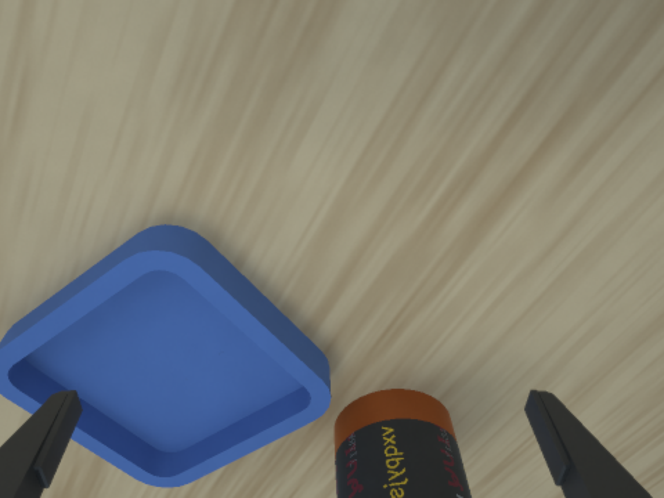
Measured in 3D, the distance from the tray at pixel (166,360) to the spot at (7,17) is one hundred twenty-five millimetres.
The tray at pixel (166,360) sits two hundred eight millimetres from the camera.
Measured from the camera, the spot at (7,17) is one hundred forty-one millimetres away.
The spot at (436,408) lies at roughly two hundred twenty-four millimetres from the camera.
The z-distance from the camera to the spot at (0,461) is eighty-nine millimetres.
The range from the camera to the spot at (91,198) is one hundred seventy-two millimetres.
